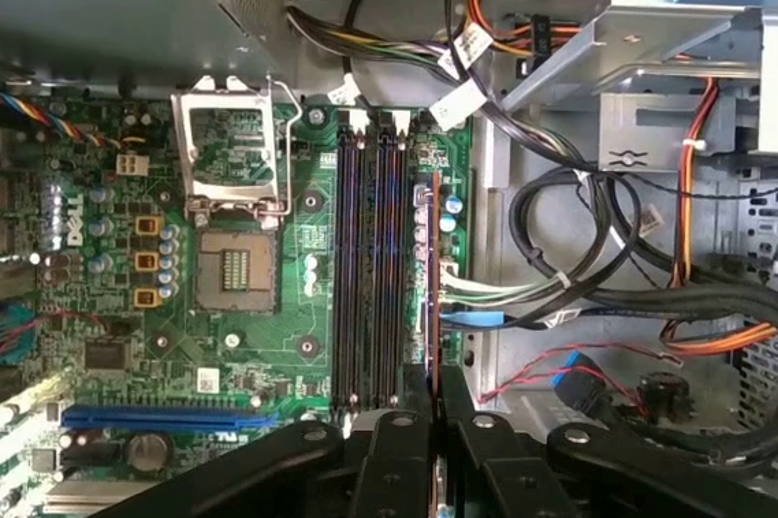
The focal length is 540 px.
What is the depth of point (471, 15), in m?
0.241
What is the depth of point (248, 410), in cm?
28.0
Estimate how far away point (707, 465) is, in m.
0.195
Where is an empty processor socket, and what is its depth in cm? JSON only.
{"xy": [235, 257], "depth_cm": 27.7}
